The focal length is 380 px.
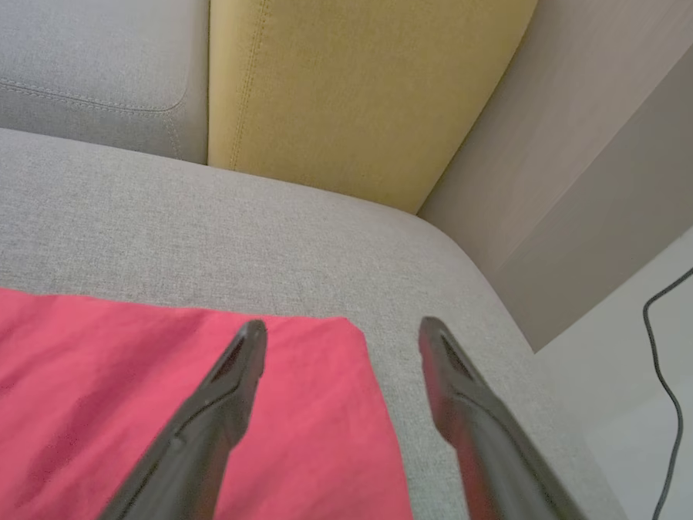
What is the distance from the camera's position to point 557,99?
0.368 m

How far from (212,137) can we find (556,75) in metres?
0.383

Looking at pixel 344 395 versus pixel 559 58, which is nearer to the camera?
pixel 344 395

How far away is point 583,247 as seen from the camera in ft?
1.336

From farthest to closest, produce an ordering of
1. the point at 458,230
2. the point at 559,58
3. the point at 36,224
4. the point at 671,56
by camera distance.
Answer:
the point at 458,230, the point at 559,58, the point at 671,56, the point at 36,224

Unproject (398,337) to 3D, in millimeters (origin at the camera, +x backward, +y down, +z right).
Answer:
(-268, 54, 36)

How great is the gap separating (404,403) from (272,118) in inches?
12.53

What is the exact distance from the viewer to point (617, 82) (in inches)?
12.47

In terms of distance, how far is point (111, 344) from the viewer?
0.184 meters

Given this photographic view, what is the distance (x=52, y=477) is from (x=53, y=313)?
0.080 m

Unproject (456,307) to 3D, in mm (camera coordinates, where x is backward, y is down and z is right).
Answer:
(-331, 41, 95)

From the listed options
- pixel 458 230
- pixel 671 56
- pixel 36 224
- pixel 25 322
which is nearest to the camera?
pixel 25 322

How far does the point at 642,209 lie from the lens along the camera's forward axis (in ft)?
1.268

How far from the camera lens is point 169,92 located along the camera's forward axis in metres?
0.488

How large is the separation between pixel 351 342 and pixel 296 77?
279 mm

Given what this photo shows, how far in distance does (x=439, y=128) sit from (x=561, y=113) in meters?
0.125

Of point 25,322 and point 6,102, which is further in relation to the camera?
point 6,102

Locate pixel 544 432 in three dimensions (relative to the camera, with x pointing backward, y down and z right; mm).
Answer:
(-265, 120, 137)

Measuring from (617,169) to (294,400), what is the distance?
13.42 inches

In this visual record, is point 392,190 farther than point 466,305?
Yes

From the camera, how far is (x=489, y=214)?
1.425 feet

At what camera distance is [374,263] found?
0.328 meters

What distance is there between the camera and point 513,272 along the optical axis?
1.373 ft
